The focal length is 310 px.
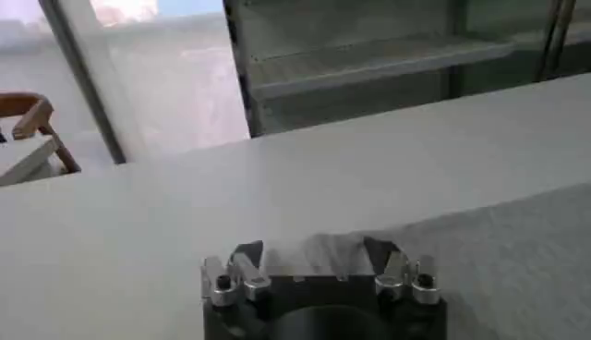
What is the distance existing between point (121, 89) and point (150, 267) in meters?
1.448

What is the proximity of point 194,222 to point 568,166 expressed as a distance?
34.8 centimetres

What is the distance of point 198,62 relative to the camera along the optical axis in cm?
139.4

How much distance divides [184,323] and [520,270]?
0.215 metres

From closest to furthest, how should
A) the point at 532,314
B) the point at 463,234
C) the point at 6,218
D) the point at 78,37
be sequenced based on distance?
1. the point at 532,314
2. the point at 463,234
3. the point at 6,218
4. the point at 78,37

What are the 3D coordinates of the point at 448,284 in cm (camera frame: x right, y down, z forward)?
(9.6, 6.9, 19.1)

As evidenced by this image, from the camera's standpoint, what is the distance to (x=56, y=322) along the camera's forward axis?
20.0 cm

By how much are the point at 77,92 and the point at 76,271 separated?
1502mm

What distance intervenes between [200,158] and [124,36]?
1253mm

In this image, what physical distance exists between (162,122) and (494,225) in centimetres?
154.9

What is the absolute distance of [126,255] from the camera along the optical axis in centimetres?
24.9

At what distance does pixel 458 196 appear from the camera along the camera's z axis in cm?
26.3

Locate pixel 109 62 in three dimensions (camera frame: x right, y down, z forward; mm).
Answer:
(-837, -499, 1353)

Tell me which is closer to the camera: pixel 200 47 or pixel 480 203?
pixel 480 203

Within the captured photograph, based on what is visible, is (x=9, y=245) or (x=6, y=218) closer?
(x=9, y=245)

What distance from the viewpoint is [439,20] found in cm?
129.3

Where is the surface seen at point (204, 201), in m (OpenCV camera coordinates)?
(-0.092, 0.028, 0.304)

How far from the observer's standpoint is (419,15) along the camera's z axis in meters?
1.267

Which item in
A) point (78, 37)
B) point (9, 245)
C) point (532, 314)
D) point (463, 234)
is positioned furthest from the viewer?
point (78, 37)

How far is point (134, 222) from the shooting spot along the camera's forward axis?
28.9 cm

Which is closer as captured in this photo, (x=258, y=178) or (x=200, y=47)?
(x=258, y=178)

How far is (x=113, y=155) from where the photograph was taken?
5.078 feet

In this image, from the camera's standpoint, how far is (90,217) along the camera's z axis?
0.998ft
